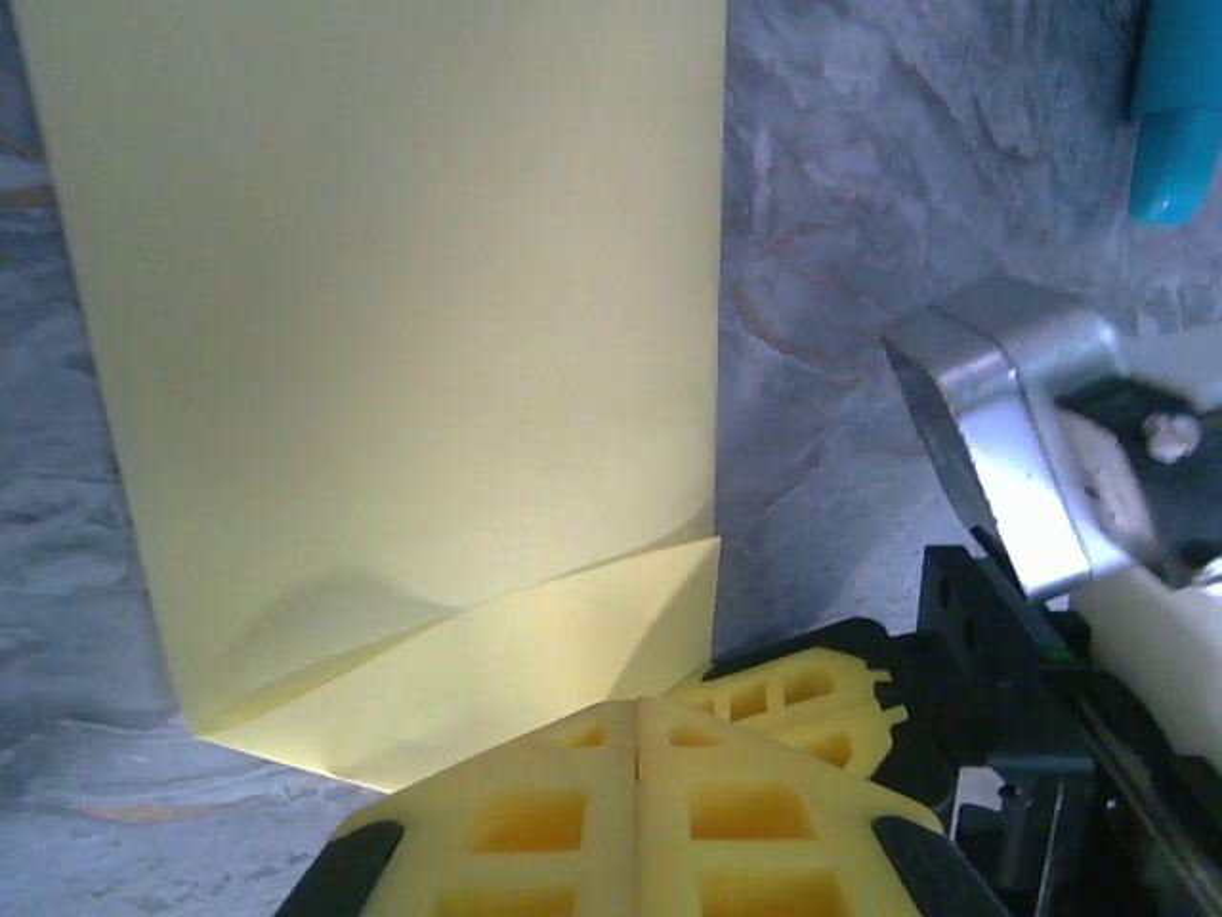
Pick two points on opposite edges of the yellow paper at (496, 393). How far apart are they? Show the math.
True span ≈ 10.3 cm
Endpoints: (104, 393), (713, 393)
Apparent span = 713 - 104 = 609 px
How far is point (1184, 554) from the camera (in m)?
0.09
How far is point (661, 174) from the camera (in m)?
0.14
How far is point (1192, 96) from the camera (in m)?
0.24
